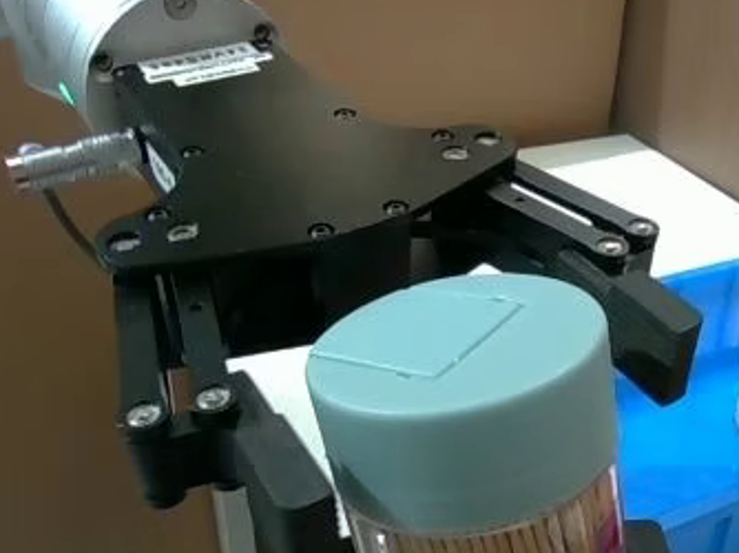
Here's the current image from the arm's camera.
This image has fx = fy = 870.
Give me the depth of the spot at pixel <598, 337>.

127 millimetres

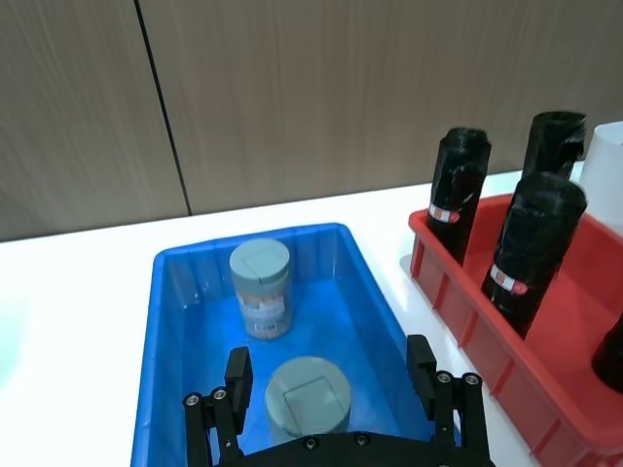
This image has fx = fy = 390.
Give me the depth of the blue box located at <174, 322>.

311 millimetres

